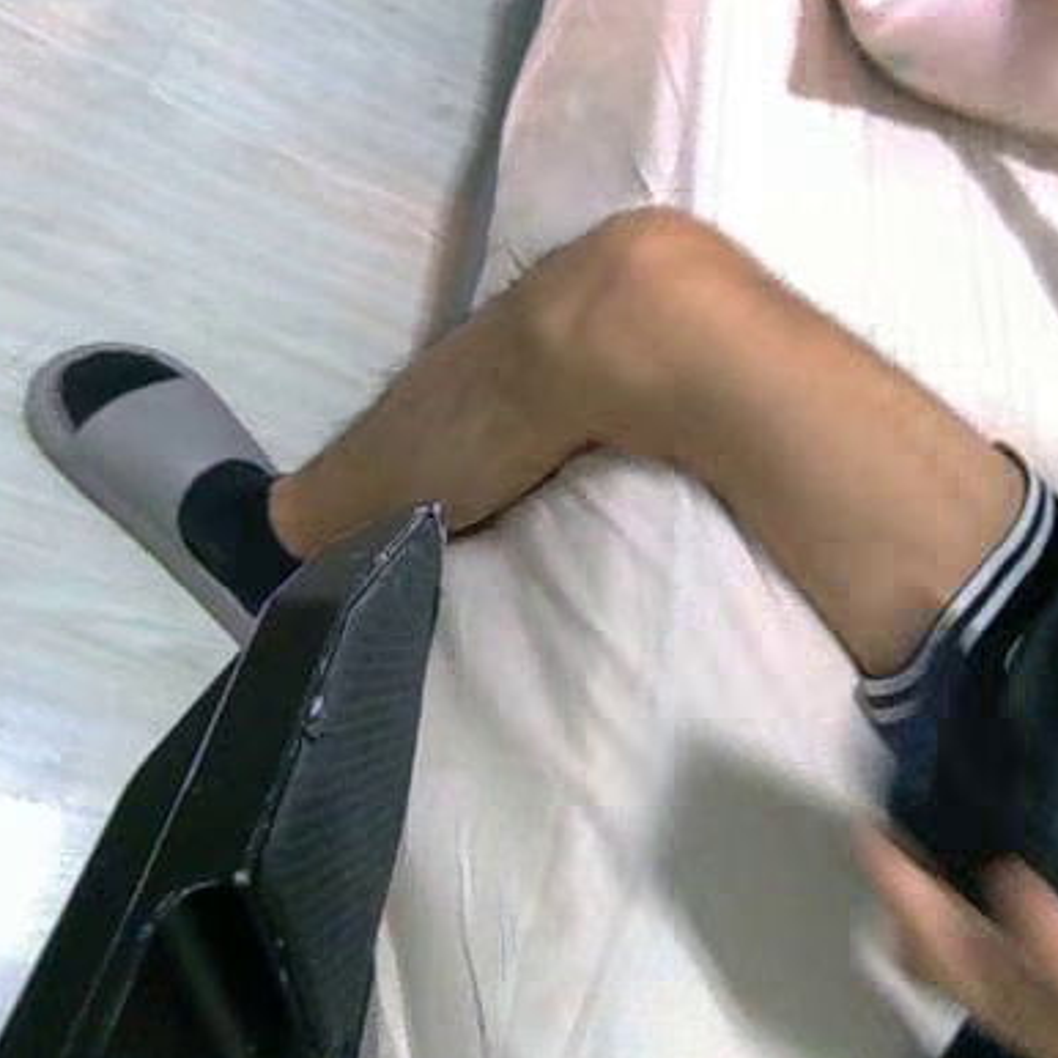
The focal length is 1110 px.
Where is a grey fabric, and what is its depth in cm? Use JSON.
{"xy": [135, 459], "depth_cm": 61.9}
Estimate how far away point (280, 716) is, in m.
0.077
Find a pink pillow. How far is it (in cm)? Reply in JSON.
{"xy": [944, 12], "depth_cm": 62.5}
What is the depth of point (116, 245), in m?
0.774
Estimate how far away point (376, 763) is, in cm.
8.5
